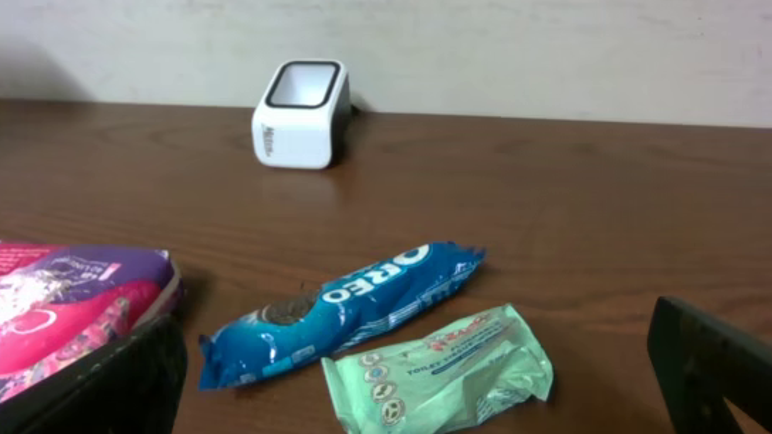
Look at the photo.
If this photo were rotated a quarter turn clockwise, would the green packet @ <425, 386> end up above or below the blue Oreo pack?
below
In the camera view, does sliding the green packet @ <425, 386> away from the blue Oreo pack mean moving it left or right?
right
